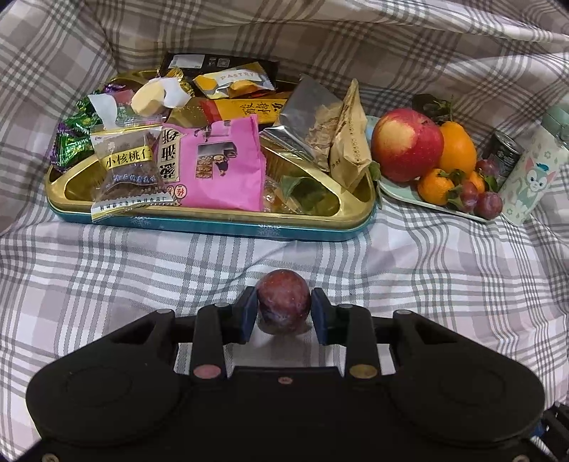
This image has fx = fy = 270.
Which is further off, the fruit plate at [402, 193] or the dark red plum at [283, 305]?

The fruit plate

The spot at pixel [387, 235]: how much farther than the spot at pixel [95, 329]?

8.5 cm

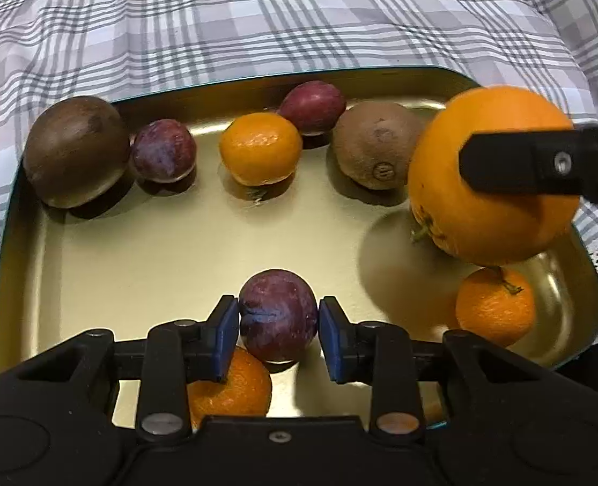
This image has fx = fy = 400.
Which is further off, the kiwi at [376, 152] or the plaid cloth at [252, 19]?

The plaid cloth

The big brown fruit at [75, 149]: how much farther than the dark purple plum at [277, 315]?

3.0 cm

